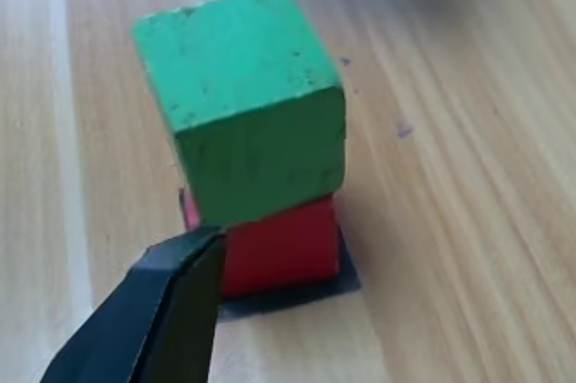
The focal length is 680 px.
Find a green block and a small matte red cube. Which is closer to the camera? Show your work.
Green block: at (239, 67), depth: about 15.5 cm
Small matte red cube: at (277, 251), depth: about 19.5 cm
Comparison: 15.5 < 19.5
Closer to the camera: green block
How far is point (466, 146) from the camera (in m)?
0.247
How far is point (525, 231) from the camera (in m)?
0.226
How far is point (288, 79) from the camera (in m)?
0.153
